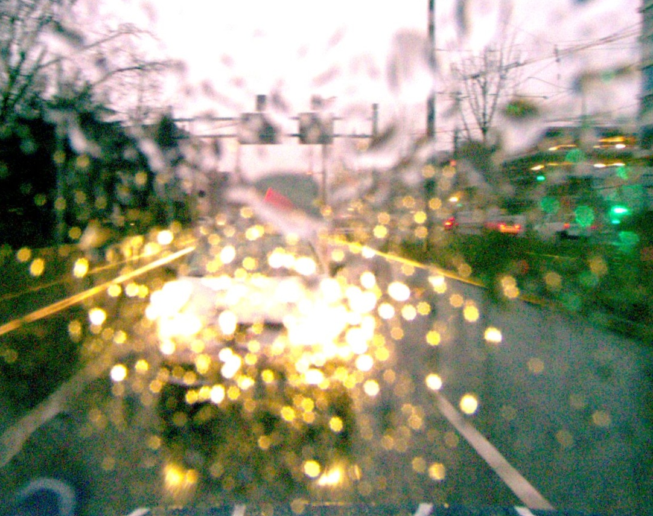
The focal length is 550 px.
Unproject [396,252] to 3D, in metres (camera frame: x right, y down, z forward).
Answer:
(2.51, -0.25, 22.10)

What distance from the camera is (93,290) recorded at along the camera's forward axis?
11.4 meters

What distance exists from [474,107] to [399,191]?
10.3m

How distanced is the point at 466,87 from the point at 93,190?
13765 mm

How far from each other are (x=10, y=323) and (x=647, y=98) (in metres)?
69.8

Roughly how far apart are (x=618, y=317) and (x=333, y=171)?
124 ft

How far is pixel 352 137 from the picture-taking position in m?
29.8

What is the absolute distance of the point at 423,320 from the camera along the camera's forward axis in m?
8.80

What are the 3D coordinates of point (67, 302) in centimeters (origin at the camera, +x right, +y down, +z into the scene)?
(-497, 84, 987)

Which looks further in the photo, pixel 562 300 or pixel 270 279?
pixel 562 300

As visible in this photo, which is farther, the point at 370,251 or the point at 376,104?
the point at 376,104

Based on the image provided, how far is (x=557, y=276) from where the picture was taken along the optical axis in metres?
14.5

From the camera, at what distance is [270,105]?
96.9 ft

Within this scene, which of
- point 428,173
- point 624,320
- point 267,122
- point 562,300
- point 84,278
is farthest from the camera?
point 267,122

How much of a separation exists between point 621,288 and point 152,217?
27.7 metres

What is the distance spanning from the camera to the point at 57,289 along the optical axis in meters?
11.4

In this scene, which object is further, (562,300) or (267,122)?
(267,122)

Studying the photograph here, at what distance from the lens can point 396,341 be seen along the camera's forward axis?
7.29m

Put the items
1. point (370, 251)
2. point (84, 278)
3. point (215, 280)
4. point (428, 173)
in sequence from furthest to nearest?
point (370, 251)
point (428, 173)
point (84, 278)
point (215, 280)

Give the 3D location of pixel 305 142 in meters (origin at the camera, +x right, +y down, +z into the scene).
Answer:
(-1.34, -6.31, 29.89)

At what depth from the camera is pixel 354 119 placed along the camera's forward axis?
29.8 m

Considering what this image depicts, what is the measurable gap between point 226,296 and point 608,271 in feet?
41.7

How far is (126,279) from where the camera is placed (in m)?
13.6
